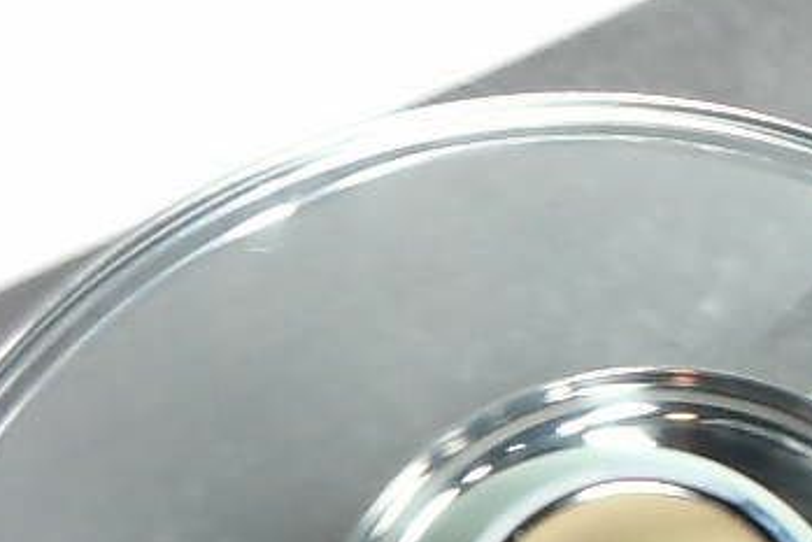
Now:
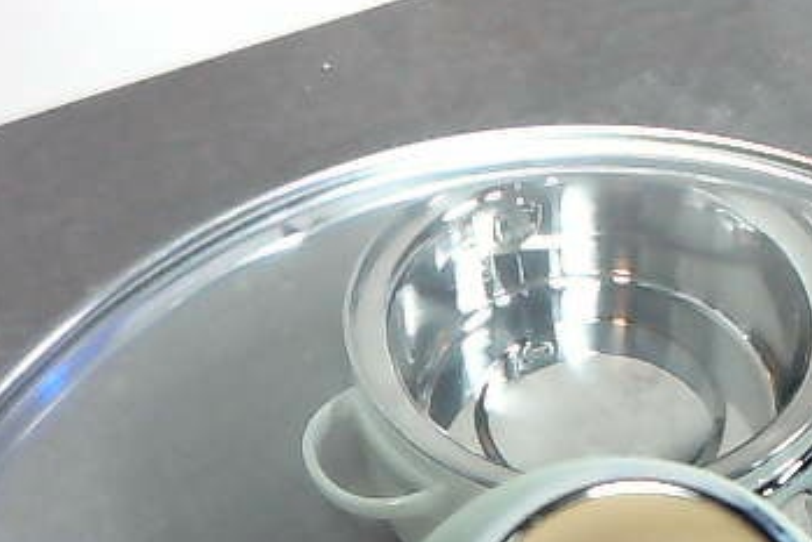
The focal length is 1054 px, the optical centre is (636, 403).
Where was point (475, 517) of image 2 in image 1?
moved
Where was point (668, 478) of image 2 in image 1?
moved
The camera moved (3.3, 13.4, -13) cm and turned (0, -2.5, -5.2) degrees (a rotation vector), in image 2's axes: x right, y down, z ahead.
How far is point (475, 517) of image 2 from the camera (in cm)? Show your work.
Same point in image 1: it moved, so can't triangulate
Depth ≈ 12.8 cm
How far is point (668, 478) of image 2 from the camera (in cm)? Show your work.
Same point in image 1: it moved, so can't triangulate
Depth ≈ 11.6 cm
